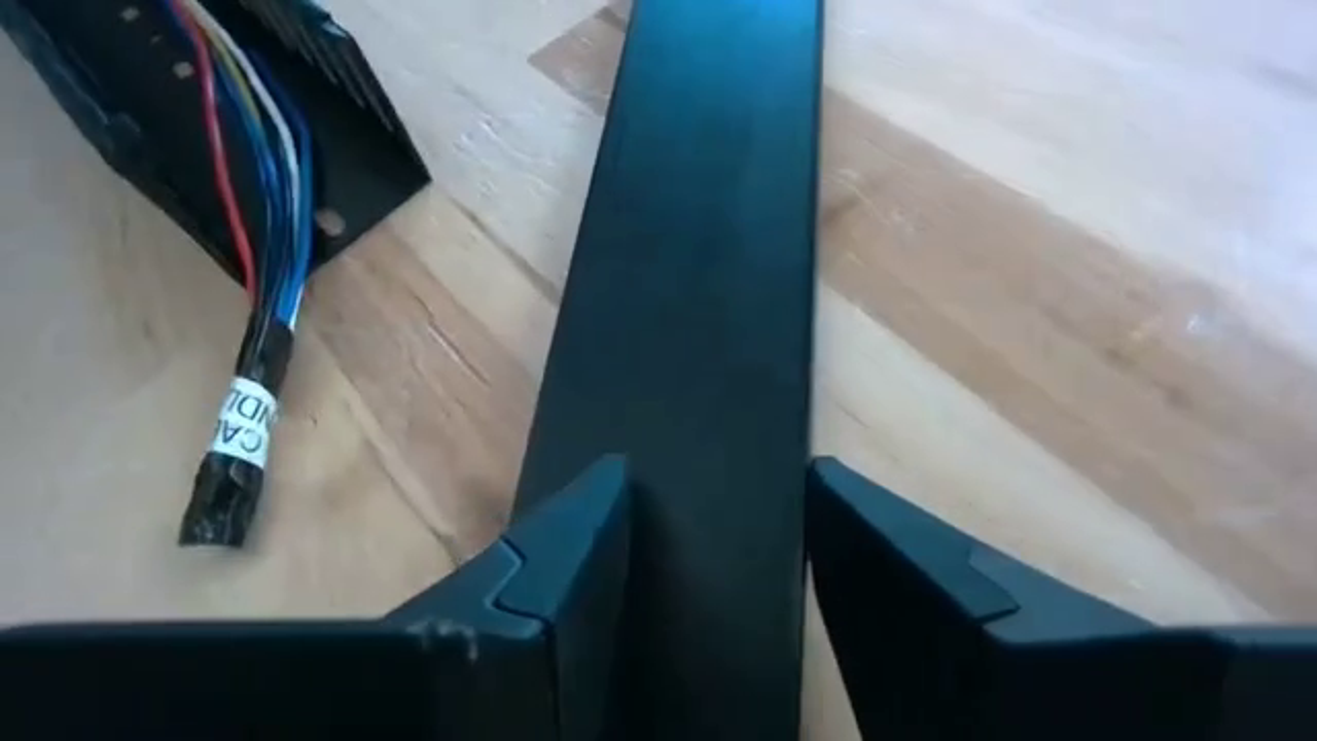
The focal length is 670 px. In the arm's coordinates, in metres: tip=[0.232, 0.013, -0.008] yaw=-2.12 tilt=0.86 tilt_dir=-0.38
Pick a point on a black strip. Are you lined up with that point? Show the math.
Black strip: at (673, 390)
Spot straight below the gripper: (727, 493)
Gap right in the image ≈ -0.009 m
Gap up in the image ≈ 0.020 m
Image right, in the arm's axes = (cos(yaw), sin(yaw)) = (cos(-2.12), sin(-2.12)) = (-0.522, -0.853)
Image up, in the arm's axes = (-sin(yaw), cos(yaw)) = (0.853, -0.522)
Move = gap right × image right + gap up × image up = -0.009 × (-0.522, -0.853) + 0.020 × (0.853, -0.522) = (0.022, -0.003) m
Target = tip + move = (0.232, 0.013) + (0.022, -0.003) = (0.254, 0.010) m
Distance to move = √(0.022² + (-0.003)²) = 0.022 m
Lined up (within 0.02 m)? 0.022 ≥ 0.02, so no
